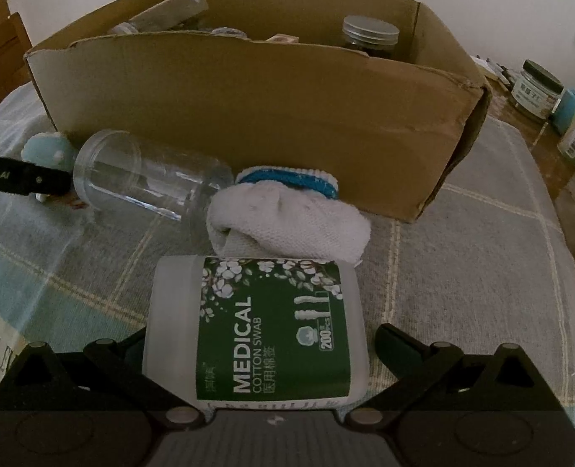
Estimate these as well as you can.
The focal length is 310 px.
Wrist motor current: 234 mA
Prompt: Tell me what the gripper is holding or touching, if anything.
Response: The gripper appears to be holding a clear tub with a green label reading "Medical Cotton Swab".

Prompt: Measure the straight-line distance from pixel (389, 45) to the cardboard box at pixel (244, 107). Measure in inches. No need to be exact.
Response: 7

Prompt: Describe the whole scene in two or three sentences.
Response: A table is covered with a greyish checked cloth, and an open cardboard box with some containers inside stands at the back. In front of the box are a clear plastic container lying on its side and a bundled light-coloured fabric item with a blue edge. Nearest the camera, a black gripper is around a clear tub with a dark green label.

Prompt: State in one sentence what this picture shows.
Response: A gripper's black fingers are on either side of a tub of cotton swabs, with a cardboard box and other small items on a cloth-covered table.

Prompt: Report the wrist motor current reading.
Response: The wrist motor current is 234 mA.

